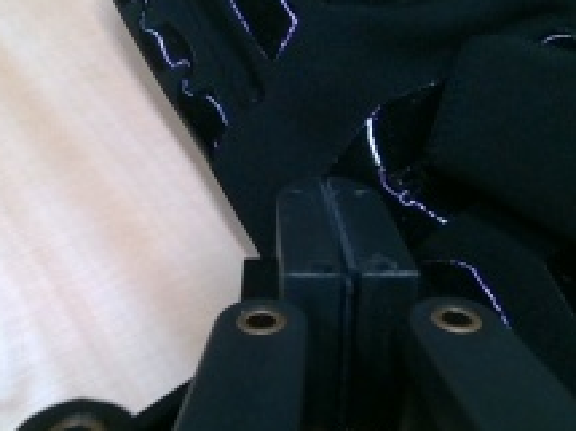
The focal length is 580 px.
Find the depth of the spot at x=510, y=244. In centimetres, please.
approximately 10.0 centimetres
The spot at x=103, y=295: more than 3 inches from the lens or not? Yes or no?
yes
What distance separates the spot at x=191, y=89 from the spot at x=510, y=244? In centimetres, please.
approximately 6.4 centimetres
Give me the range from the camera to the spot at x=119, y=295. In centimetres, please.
approximately 11.6 centimetres
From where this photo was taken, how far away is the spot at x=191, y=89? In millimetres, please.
approximately 110 millimetres
